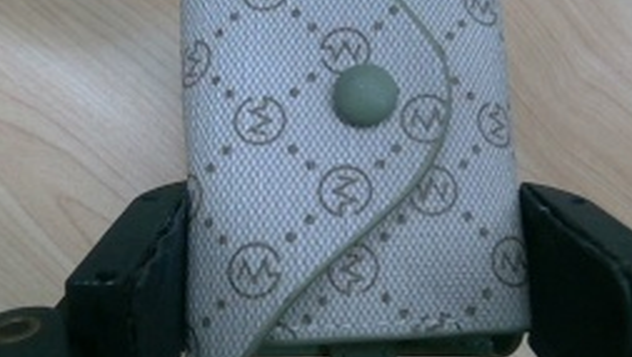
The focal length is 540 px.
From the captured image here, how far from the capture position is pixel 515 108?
0.224 m

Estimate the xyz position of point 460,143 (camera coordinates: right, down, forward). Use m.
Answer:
(0.022, -0.005, 0.083)

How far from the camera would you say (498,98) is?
8.6 cm

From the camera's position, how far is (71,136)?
0.180 m

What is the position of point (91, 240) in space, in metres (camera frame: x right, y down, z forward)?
(-0.073, 0.020, 0.175)

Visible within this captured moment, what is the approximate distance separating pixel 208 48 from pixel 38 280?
124 mm

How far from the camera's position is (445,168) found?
0.082m

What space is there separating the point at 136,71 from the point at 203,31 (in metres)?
0.117

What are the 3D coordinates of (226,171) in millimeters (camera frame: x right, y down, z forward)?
(-13, -1, 79)

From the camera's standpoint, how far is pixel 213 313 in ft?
0.260

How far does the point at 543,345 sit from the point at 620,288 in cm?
2.2

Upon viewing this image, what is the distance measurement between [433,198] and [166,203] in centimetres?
4.1

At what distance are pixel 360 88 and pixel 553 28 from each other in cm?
19.1

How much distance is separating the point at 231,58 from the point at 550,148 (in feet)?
0.588

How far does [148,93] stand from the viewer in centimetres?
18.9

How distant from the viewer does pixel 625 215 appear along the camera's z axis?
0.739 ft

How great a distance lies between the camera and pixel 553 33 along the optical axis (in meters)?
0.235

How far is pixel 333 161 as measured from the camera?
0.079m
